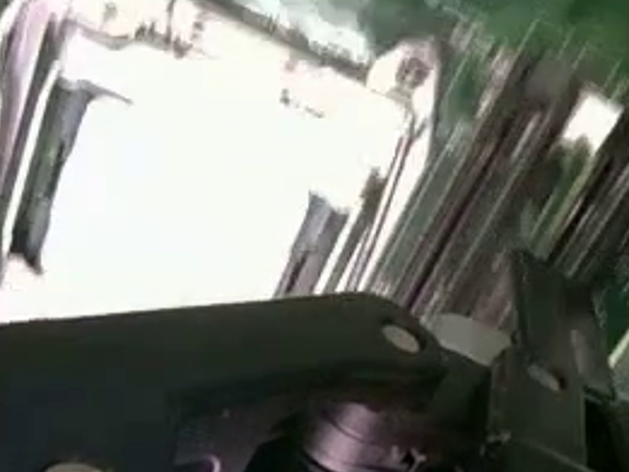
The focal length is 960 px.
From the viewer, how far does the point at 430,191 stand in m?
0.184

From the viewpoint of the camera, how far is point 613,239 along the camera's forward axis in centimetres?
18.1

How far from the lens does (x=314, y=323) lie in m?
0.114

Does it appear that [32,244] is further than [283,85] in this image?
Yes

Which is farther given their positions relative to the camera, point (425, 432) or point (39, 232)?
point (39, 232)

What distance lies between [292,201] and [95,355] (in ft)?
0.307

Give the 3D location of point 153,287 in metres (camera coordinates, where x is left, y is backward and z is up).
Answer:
(0.031, -0.195, -0.011)

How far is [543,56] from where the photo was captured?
155mm

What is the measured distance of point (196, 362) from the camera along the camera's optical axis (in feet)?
0.322

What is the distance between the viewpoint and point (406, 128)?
0.179m

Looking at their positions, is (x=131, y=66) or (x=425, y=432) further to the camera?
(x=131, y=66)

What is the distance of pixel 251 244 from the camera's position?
0.188 m

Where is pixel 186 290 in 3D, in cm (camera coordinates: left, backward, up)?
(2.5, -19.4, -1.1)

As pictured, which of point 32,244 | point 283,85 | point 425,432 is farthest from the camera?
point 32,244

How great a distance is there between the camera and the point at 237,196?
7.25 inches

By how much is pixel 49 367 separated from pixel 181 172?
98 mm

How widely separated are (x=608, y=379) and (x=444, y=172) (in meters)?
0.060

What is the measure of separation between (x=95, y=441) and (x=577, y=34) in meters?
0.120

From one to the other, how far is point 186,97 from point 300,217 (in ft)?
0.096

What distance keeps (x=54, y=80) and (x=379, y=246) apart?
65mm

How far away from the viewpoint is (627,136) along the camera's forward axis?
16.5cm

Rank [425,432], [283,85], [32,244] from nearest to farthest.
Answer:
[425,432]
[283,85]
[32,244]

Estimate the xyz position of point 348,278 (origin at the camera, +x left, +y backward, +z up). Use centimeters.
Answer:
(-0.7, -19.2, -0.9)
